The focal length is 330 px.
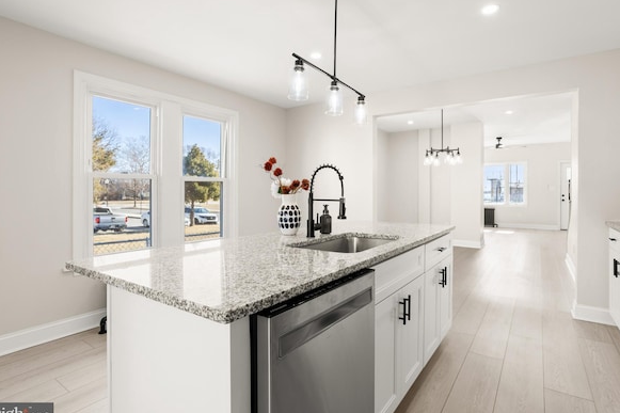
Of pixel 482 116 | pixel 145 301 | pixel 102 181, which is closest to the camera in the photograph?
pixel 145 301

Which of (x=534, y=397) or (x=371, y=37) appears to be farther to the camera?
(x=371, y=37)

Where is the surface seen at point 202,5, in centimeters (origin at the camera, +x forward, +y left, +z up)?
(231, 75, 141)

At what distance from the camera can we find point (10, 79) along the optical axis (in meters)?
2.55

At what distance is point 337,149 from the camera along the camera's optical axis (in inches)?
182

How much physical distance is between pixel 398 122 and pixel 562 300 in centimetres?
416

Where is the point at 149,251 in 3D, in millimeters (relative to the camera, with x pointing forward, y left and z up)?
(1636, 773, -215)

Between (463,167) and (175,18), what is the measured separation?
5990 mm

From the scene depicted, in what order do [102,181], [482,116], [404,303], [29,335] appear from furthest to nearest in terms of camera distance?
[482,116]
[102,181]
[29,335]
[404,303]

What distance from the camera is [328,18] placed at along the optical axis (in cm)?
244

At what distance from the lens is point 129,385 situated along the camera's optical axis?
47.1 inches

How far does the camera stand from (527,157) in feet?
32.1

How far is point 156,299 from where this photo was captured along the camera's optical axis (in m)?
0.98

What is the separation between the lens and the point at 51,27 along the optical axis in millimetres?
2640

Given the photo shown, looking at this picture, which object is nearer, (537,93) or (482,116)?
(537,93)

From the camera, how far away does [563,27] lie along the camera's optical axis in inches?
98.2

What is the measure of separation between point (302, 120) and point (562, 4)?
11.0 ft

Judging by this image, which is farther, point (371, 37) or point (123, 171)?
point (123, 171)

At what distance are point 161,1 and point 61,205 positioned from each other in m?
1.83

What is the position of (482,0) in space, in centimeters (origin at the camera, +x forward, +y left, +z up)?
(216, -117, 139)

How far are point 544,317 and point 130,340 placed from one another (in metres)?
3.41

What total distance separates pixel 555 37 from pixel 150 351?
3551 mm

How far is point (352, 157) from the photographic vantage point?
449 centimetres
